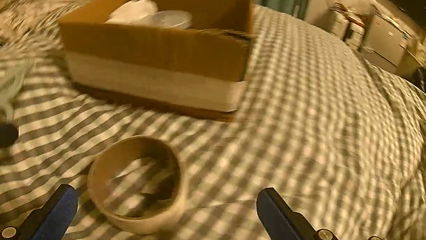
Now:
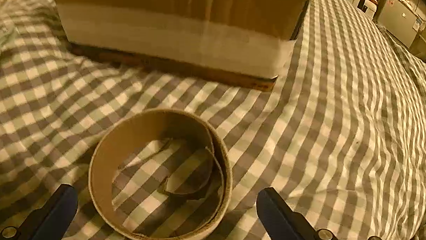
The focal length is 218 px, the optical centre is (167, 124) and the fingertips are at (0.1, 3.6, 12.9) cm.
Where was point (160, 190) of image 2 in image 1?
[139, 193]
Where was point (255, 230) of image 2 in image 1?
[207, 222]
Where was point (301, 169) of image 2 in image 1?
[248, 179]
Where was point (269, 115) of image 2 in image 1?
[225, 140]
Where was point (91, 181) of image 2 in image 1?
[90, 186]
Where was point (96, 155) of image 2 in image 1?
[95, 166]
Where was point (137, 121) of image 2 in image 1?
[124, 145]
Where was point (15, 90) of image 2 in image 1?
[33, 118]
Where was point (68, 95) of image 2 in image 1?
[74, 124]
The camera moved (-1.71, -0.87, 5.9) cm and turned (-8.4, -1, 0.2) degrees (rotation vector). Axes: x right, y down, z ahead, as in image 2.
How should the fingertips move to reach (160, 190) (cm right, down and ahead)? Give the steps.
Same point in image 1: (139, 193)
Lens distortion: small
With the camera's turn undone = (139, 193) rotated by (8.4, 1, -0.2) degrees = (144, 159)
Shift in y = 159 - 190 = -31 px
Pixels from centre = 159 - 124 = 35 px
Depth = (focal length · move down - pixels from centre · move ahead) / shift = (218 · (-0.87) - 35 · 5.9) / (-31) = (-189.66 - 206.5) / (-31) = -396.16 / (-31) = 12.8 cm
Right of the camera = (x - centre x) · depth / focal length = (160 - 167) · 12.8 / 218 = -0.4 cm
Down from the camera = (y - centre y) · depth / focal length = (190 - 124) · 12.8 / 218 = 3.9 cm
From the fingertips = (right, down, depth) - fingertips = (-0.4, 3.9, 12.8) - (0.1, 3.6, 12.9) = (-0.5, 0.3, -0.1) cm
Would the fingertips close on that exact spot? yes
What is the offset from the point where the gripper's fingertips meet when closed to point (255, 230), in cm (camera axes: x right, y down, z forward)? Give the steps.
Same point in image 1: (207, 222)
Lens distortion: too large to triangulate
Estimated depth ≈ 11.2 cm
Right of the camera ≈ 5.3 cm
Down from the camera ≈ 6.4 cm
From the fingertips = (right, down, depth) - fingertips = (5.3, 6.4, 11.2) - (0.1, 3.6, 12.9) = (5.2, 2.8, -1.7) cm
Would the fingertips close on that exact spot? no
